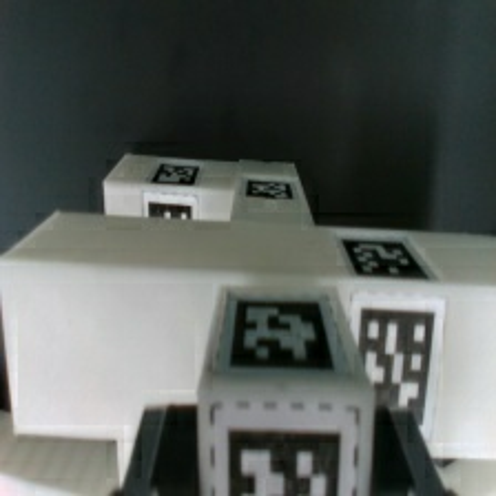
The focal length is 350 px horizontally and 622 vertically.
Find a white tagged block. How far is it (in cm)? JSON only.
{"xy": [286, 399], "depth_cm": 6.0}
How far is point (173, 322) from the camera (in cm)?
9.5
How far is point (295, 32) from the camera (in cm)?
17.8
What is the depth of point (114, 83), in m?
0.18
